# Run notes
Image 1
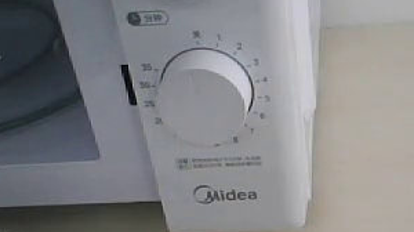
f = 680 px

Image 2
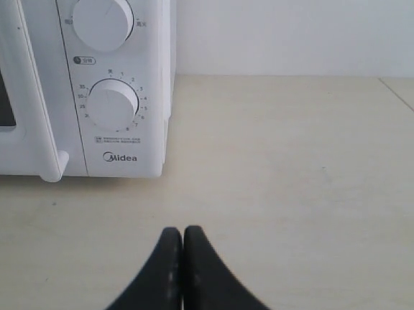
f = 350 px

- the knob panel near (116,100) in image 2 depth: 310mm.
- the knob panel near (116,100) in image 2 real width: 44mm.
